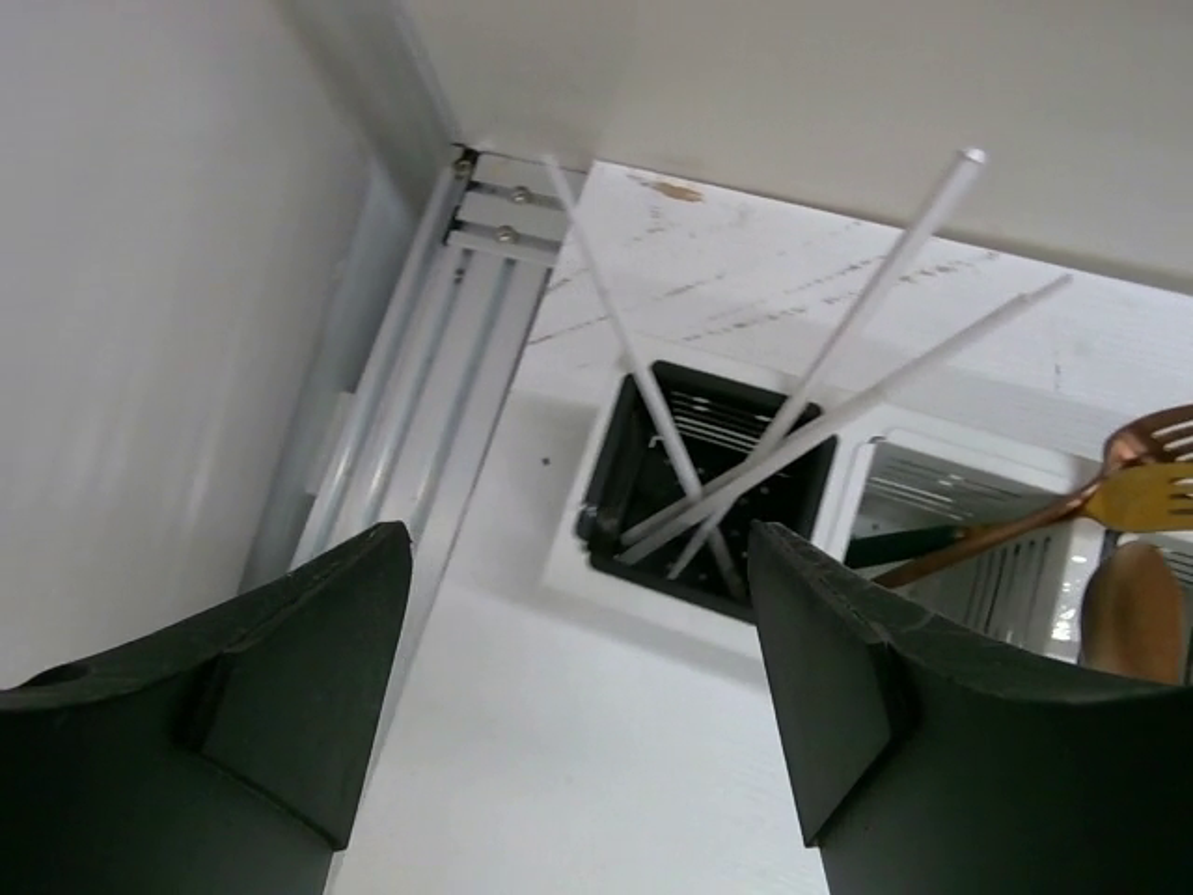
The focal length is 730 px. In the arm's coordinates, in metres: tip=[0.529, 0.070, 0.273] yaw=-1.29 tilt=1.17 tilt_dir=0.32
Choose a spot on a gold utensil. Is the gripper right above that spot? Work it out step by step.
Gold utensil: at (1158, 437)
Spot straight below the gripper: (615, 595)
Gap right in the image ~ 0.184 m
Gap up in the image ~ 0.048 m
Image right, in the arm's axes = (cos(yaw), sin(yaw)) = (cos(-1.29), sin(-1.29)) = (0.277, -0.961)
Image up, in the arm's axes = (-sin(yaw), cos(yaw)) = (0.961, 0.277)
Move = gap right * image right + gap up * image up = 0.184 * (0.277, -0.961) + 0.048 * (0.961, 0.277) = (0.097, -0.164) m
New position = tip + move = (0.529, 0.070) + (0.097, -0.164) = (0.626, -0.094) m
Distance to move = sqrt(0.097**2 + (-0.164)**2) = 0.191 m
Lined up (within 0.02 m)? 0.191 >= 0.02, so no
